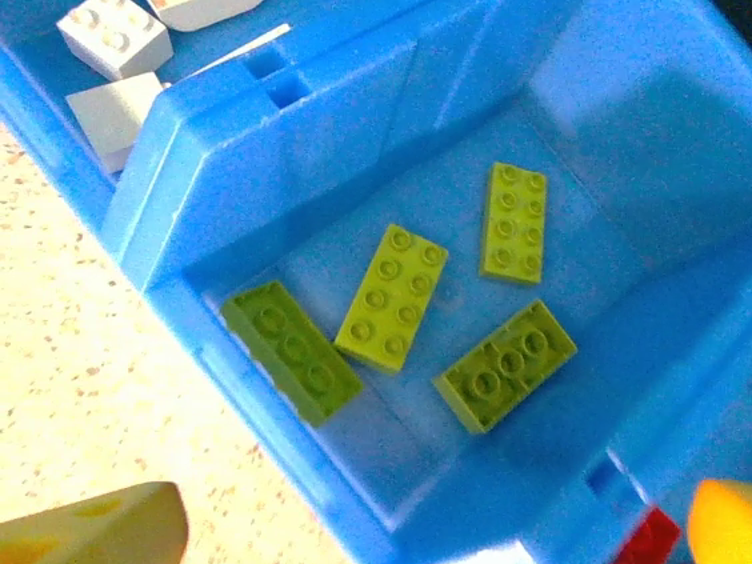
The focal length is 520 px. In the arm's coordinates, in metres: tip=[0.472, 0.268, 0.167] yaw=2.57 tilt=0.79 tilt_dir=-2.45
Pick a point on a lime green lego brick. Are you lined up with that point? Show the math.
Lime green lego brick: at (307, 368)
Where the gripper would land if lowered vertically: (355, 488)
Gap right in the picture ≈ -0.017 m
Gap up in the picture ≈ 0.047 m
Picture right, in the arm's axes = (cos(yaw), sin(yaw)) = (cos(2.57), sin(2.57)) = (-0.841, 0.541)
Picture up, in the arm's axes = (-sin(yaw), cos(yaw)) = (-0.541, -0.841)
Move = gap right × picture right + gap up × picture up = -0.017 × (-0.841, 0.541) + 0.047 × (-0.541, -0.841) = (-0.011, -0.049) m
Goal = tip + move = (0.472, 0.268) + (-0.011, -0.049) = (0.461, 0.219) m
Distance to move = √((-0.011)² + (-0.049)²) = 0.050 m
Lined up (within 0.02 m)? 0.050 ≥ 0.02, so no
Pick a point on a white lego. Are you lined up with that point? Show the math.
White lego: at (111, 112)
Where the gripper would land if lowered vertically: (355, 488)
Gap right in the picture ≈ -0.109 m
Gap up in the picture ≈ 0.156 m
Picture right, in the arm's axes = (cos(yaw), sin(yaw)) = (cos(2.57), sin(2.57)) = (-0.841, 0.541)
Picture up, in the arm's axes = (-sin(yaw), cos(yaw)) = (-0.541, -0.841)
Move = gap right × picture right + gap up × picture up = -0.109 × (-0.841, 0.541) + 0.156 × (-0.541, -0.841) = (0.007, -0.190) m
Goal = tip + move = (0.472, 0.268) + (0.007, -0.190) = (0.479, 0.078) m
Distance to move = √(0.007² + (-0.190)²) = 0.190 m
Lined up (within 0.02 m)? 0.190 ≥ 0.02, so no
